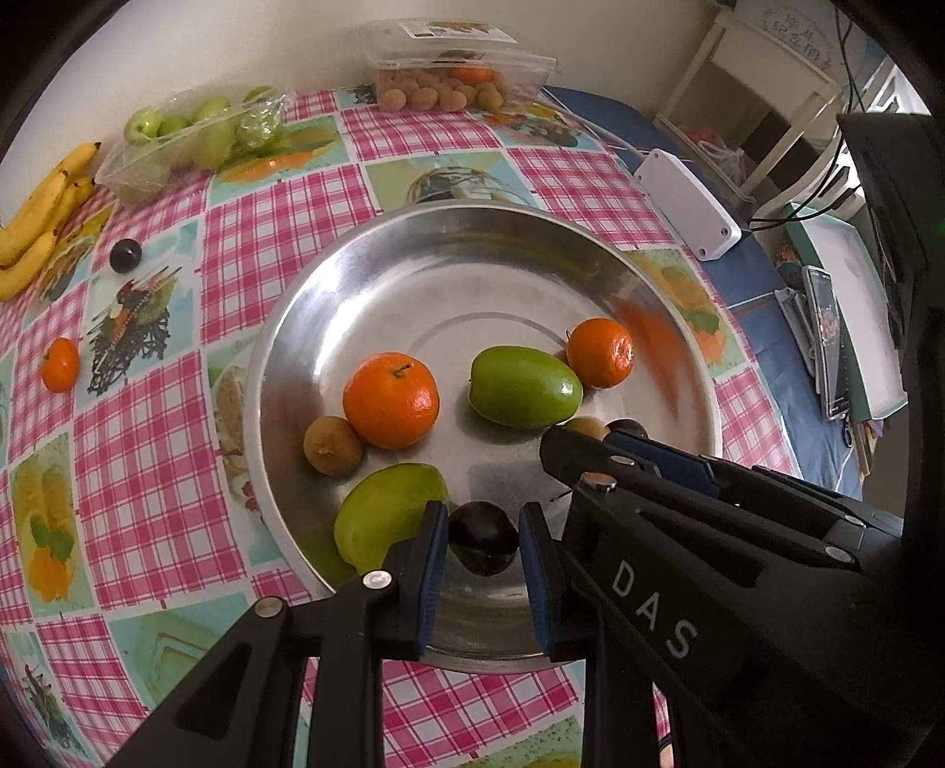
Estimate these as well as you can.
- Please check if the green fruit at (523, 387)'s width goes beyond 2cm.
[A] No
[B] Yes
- [B] Yes
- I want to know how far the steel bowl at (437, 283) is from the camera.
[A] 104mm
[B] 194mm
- [B] 194mm
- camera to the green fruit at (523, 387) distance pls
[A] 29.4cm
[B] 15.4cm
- [B] 15.4cm
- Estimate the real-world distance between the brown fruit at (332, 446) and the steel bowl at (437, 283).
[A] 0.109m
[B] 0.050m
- [A] 0.109m
